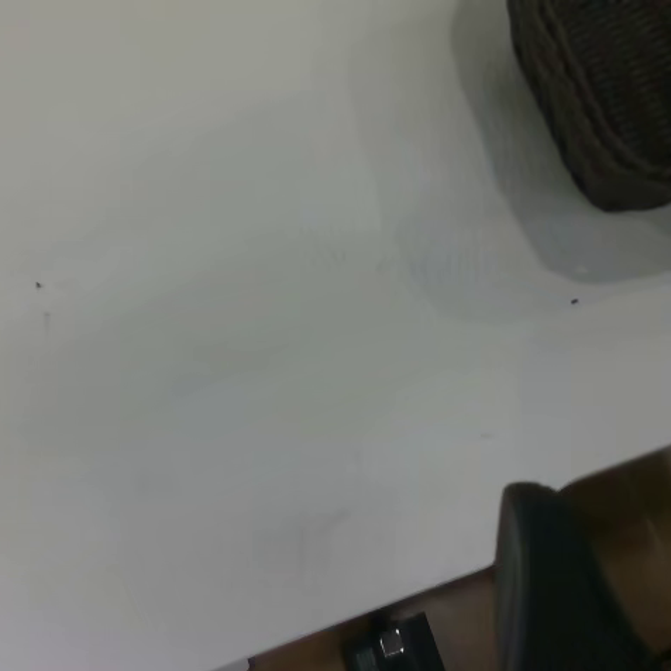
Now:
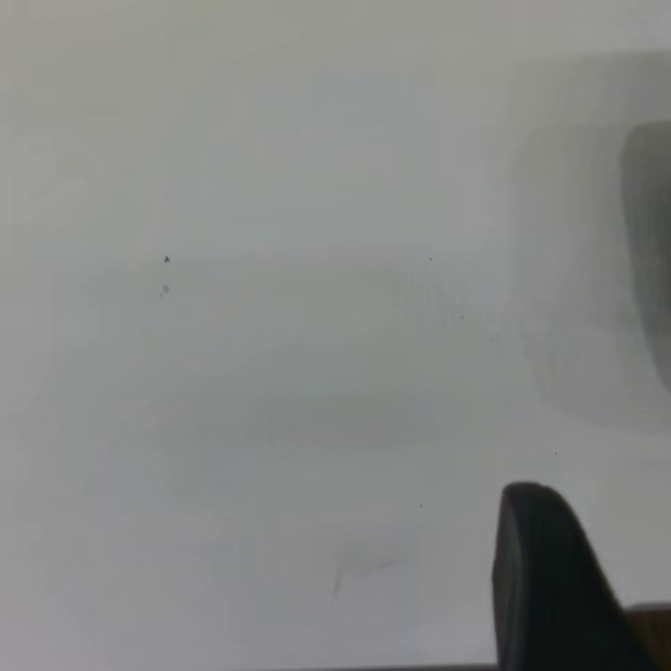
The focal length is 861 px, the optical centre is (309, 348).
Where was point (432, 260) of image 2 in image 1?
[297, 205]
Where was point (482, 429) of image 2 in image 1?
[391, 361]
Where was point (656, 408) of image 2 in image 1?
[543, 290]
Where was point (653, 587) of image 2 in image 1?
[579, 460]
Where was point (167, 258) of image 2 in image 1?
[36, 282]
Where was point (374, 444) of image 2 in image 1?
[295, 407]
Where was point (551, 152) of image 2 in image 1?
[382, 56]
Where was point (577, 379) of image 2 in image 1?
[465, 285]
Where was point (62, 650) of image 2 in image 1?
out of view
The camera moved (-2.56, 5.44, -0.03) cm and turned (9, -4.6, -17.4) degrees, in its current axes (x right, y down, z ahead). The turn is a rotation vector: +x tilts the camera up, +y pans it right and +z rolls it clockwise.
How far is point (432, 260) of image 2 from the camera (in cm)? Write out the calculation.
Match in image 1: (297, 205)
Lens distortion: small
Without the rotation = (297, 205) rotated by (-9, 4.6, 17.4) degrees = (388, 353)
Parallax in y = 353 − 260 = 93 px
Pixels from centre = 353 − 348 = 5 px
Depth = (focal length × move down − pixels from centre × move ahead) / parallax = (861 × 5.44 − 5 × (-0.03)) / 93 = (4683.84 − (-0.15)) / 93 = 4683.99 / 93 = 50.4 cm
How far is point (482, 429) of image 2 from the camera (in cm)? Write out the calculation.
Match in image 1: (391, 361)
Lens distortion: small
Without the rotation = (391, 361) rotated by (-9, 4.6, 17.4) degrees = (434, 532)
Parallax in y = 532 − 429 = 103 px
Pixels from centre = 532 − 348 = 184 px
Depth = (focal length × move down − pixels from centre × move ahead) / parallax = (861 × 5.44 − 184 × (-0.03)) / 103 = (4683.84 − (-5.52)) / 103 = 4689.36 / 103 = 45.5 cm
